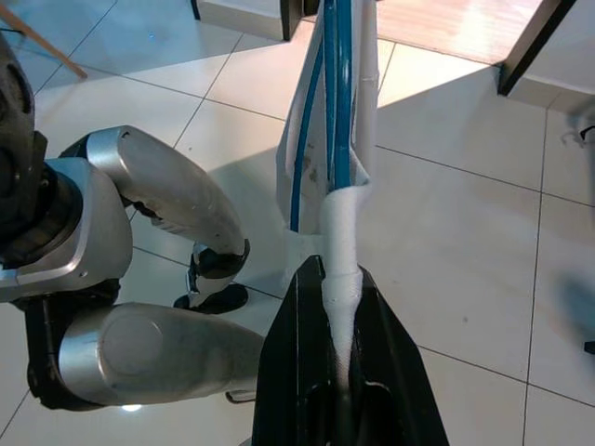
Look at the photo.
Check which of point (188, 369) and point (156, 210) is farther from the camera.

Point (156, 210).

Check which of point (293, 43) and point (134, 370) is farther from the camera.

Point (293, 43).

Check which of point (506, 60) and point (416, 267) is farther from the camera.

Point (506, 60).

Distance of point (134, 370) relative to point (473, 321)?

32.9 in.

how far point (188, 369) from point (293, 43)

47.7 in.

